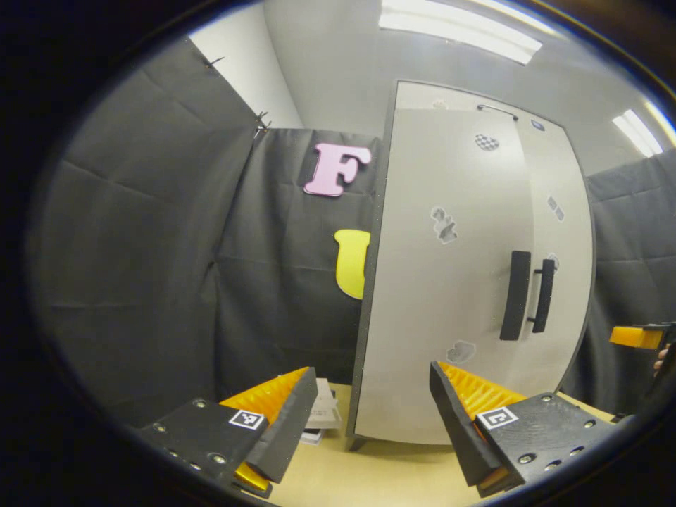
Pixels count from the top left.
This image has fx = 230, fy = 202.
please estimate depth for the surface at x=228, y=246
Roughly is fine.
~38 inches
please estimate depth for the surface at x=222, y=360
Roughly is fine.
~33 inches
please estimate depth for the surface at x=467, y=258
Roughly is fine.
~13 inches
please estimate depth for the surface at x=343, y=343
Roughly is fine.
~35 inches
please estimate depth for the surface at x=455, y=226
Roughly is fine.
~13 inches
